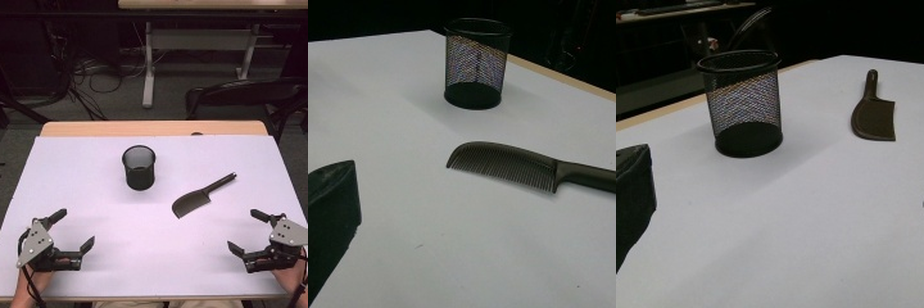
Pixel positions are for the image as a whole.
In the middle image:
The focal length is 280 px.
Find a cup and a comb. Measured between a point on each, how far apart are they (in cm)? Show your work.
Cup: at (475, 62), depth: about 34.0 cm
Comb: at (526, 168), depth: about 26.7 cm
Gap across the image: about 13.4 cm
Depth gap = 34.0 - 26.7 = 7.3 cm
Distance = sqrt(gap across the image^2 + depth gap^2) = sqrt(13.4^2 + 7.3^2) = 15.3 cm
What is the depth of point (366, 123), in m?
0.325
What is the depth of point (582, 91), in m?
0.456
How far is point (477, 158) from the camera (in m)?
0.278
